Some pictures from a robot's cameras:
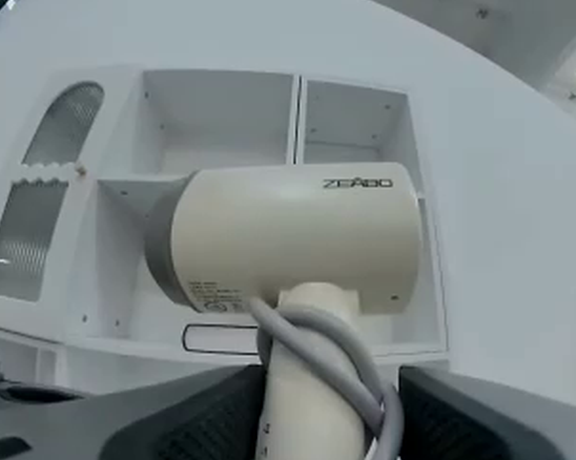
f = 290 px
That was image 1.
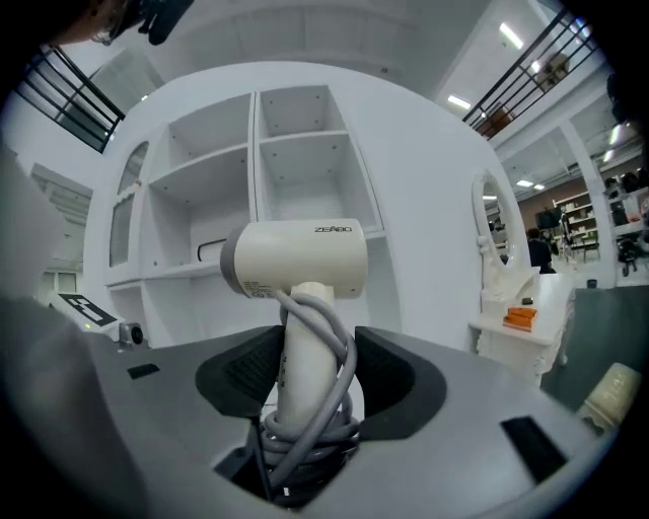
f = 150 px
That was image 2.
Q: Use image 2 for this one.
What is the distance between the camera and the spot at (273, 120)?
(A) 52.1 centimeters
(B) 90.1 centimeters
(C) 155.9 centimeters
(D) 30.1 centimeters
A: A
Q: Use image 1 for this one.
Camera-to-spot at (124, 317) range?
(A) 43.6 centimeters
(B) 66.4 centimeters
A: B
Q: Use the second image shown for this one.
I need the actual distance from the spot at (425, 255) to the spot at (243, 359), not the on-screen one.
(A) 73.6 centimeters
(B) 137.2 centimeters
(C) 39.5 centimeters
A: A
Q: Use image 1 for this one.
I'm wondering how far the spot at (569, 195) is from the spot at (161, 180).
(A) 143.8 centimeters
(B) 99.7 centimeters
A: A
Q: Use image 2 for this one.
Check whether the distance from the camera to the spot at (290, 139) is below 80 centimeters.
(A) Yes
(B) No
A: A
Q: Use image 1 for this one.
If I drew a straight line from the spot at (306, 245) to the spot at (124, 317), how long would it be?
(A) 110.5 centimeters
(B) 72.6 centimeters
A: B
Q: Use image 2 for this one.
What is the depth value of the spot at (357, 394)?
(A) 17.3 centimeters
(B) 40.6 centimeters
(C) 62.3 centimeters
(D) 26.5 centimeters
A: B
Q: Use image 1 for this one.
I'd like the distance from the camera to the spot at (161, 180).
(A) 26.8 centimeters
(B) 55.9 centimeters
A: B
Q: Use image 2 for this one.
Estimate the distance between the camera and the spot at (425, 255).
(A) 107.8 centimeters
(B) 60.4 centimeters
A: B
